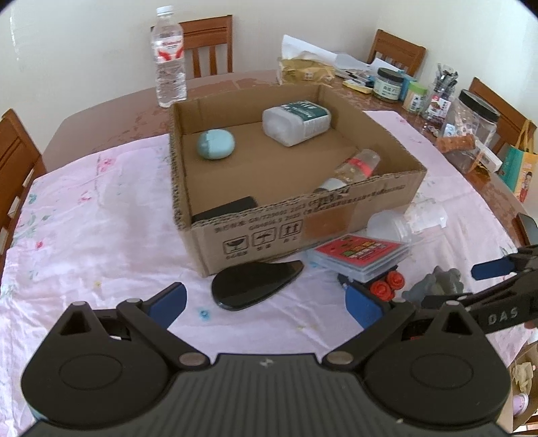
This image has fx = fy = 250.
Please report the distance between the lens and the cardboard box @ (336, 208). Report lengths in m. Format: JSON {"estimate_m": 0.211}
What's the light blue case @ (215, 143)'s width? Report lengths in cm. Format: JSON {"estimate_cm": 5.0}
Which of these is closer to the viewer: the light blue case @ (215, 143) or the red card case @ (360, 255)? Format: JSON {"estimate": "red card case"}
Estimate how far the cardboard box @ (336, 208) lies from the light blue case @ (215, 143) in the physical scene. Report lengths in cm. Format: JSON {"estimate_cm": 18.0}
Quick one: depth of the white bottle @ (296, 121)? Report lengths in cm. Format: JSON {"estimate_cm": 30.8}
